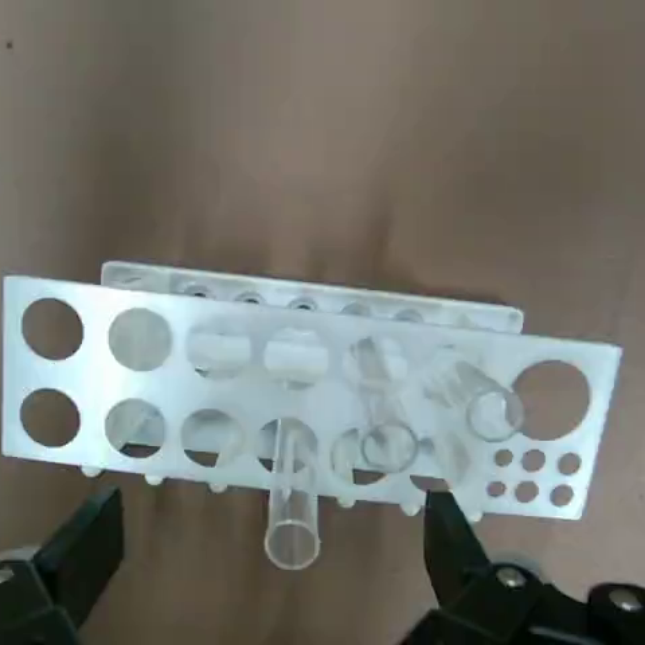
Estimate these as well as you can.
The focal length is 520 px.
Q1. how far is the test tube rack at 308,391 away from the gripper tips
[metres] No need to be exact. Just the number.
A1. 0.04

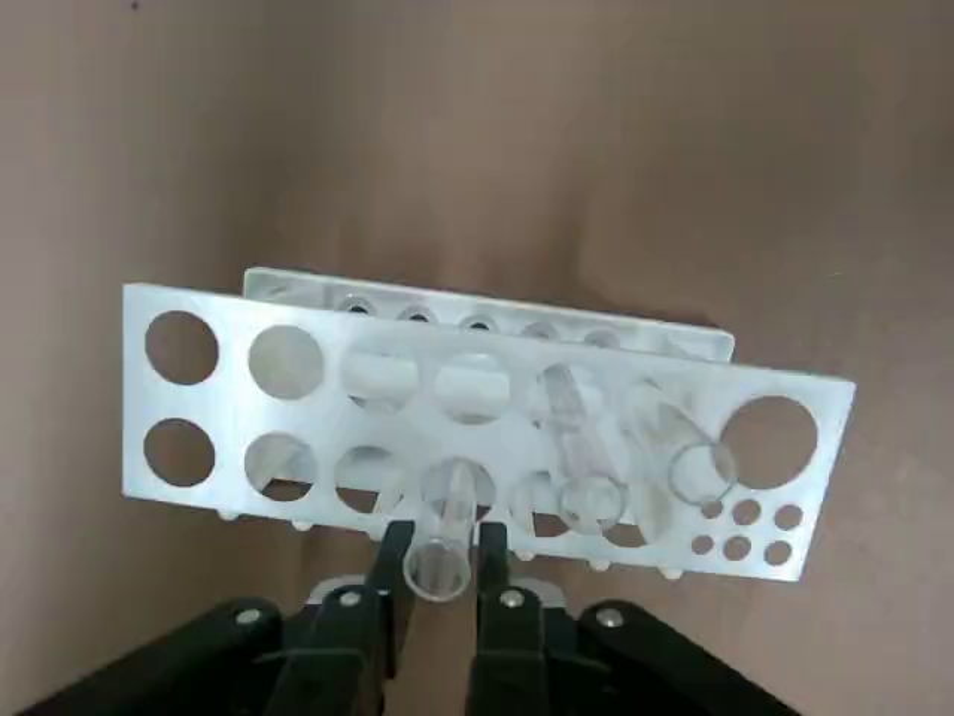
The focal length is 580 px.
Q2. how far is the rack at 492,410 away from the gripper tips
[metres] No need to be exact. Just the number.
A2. 0.04

